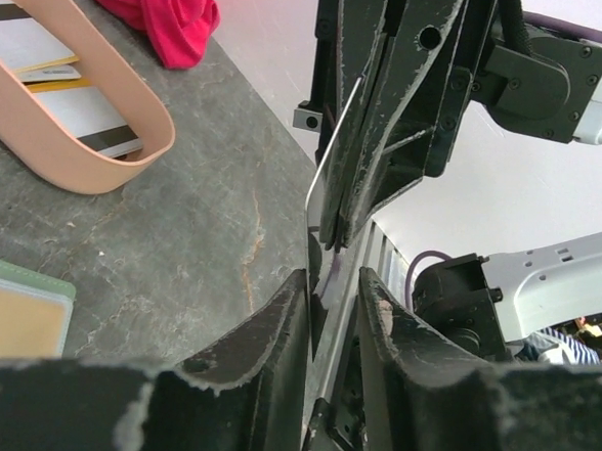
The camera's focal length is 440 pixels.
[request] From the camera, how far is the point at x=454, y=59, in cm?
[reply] 18.6
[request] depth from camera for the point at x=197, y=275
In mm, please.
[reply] 336
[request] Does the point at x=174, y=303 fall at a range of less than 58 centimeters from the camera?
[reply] Yes
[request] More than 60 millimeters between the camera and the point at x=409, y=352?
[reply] Yes
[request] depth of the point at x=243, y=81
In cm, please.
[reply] 59.9
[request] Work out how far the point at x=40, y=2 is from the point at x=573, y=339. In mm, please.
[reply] 883
